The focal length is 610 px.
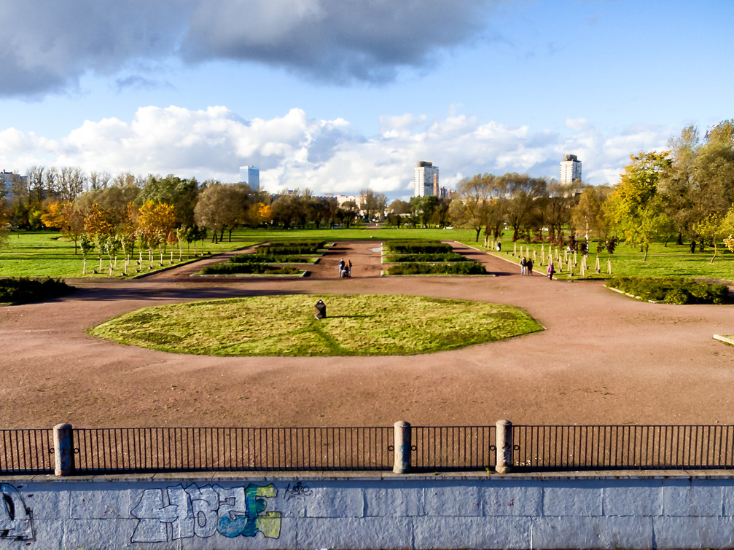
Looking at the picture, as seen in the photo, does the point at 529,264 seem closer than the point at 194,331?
No

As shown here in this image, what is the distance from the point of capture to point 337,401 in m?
14.7

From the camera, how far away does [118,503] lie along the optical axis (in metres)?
9.34

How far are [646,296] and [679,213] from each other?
33672 millimetres

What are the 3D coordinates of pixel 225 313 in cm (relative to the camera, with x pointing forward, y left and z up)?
(2774, 652, -183)

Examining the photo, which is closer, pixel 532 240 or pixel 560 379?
pixel 560 379

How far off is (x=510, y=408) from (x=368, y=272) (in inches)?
1258

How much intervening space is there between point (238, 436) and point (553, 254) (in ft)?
167

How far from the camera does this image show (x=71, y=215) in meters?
58.3

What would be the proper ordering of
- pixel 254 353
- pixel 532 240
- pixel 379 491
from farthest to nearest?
pixel 532 240
pixel 254 353
pixel 379 491

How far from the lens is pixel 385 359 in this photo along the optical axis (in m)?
19.2

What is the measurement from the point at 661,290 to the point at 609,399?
18352mm

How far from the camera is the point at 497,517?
9569mm

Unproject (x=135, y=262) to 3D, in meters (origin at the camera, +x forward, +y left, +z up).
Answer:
(53.44, 20.56, 0.99)

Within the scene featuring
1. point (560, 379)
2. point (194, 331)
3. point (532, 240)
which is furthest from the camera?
point (532, 240)

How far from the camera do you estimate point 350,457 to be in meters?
10.9

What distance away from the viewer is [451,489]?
9.52m

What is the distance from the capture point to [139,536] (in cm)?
944

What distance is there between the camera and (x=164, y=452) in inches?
431

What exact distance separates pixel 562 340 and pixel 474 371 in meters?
5.91

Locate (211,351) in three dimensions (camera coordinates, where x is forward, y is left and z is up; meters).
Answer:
(20.33, 5.30, -2.63)

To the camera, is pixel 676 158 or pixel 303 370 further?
pixel 676 158

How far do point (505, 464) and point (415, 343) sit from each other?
37.9 feet
